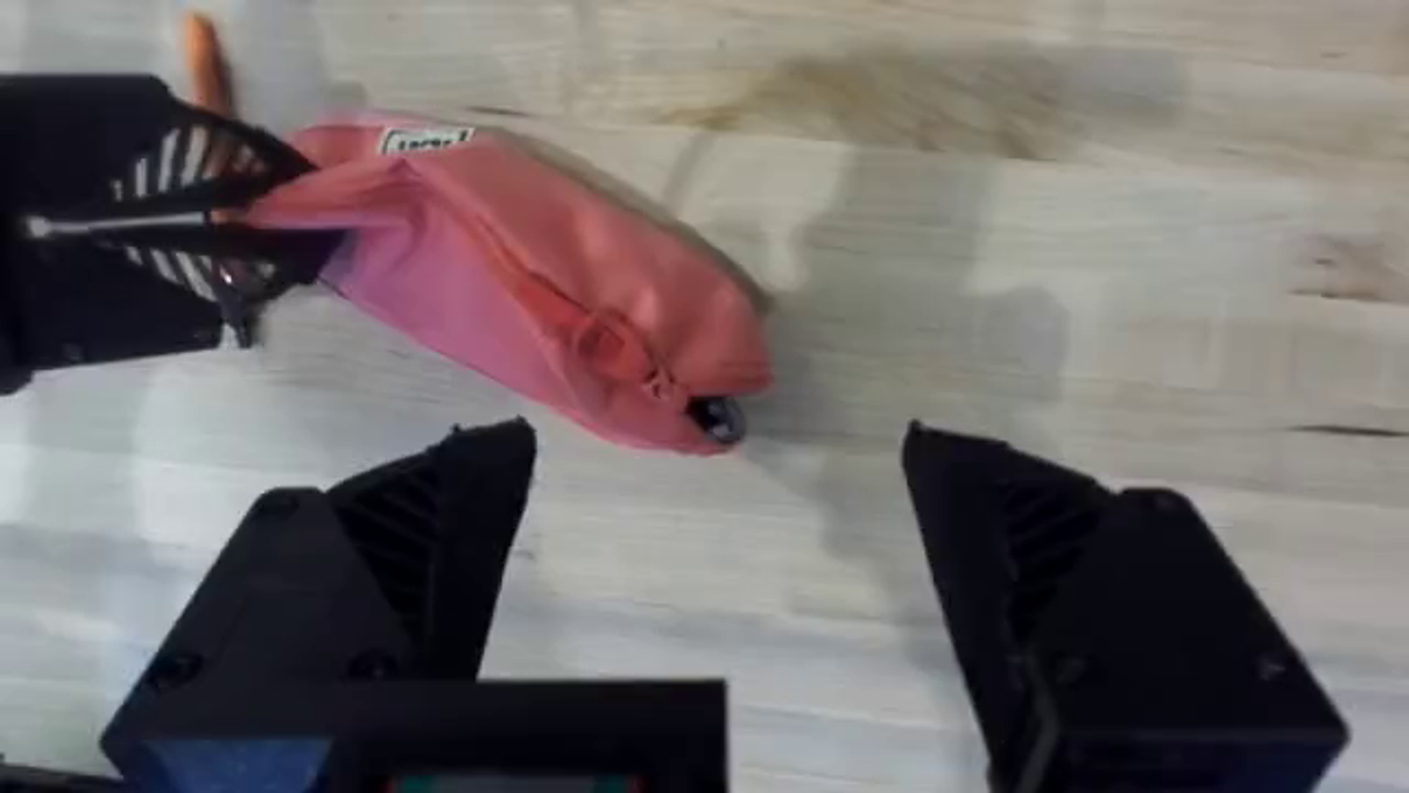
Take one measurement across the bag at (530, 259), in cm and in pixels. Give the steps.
Actual size: about 8.4 cm
Edges: (470, 367), (575, 181)
Size in the image = sqrt((575 - 470)^2 + (367 - 181)^2) = 214 px
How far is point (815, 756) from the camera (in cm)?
42.5
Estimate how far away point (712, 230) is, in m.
0.360
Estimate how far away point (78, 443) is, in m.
0.408
